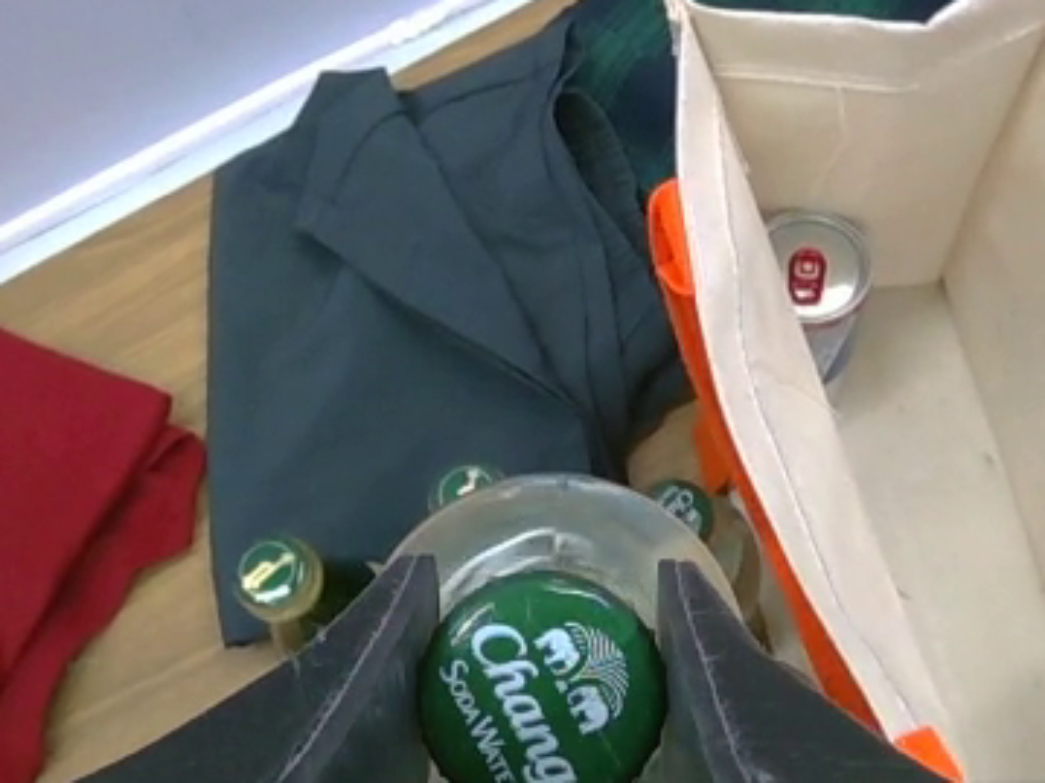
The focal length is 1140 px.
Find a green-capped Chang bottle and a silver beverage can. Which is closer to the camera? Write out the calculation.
Green-capped Chang bottle: at (295, 589), depth: about 37.9 cm
Silver beverage can: at (819, 251), depth: about 46.6 cm
Compare the depths: 37.9 < 46.6
Closer to the camera: green-capped Chang bottle
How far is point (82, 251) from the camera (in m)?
0.656
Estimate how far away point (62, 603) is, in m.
0.566
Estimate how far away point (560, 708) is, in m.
0.095
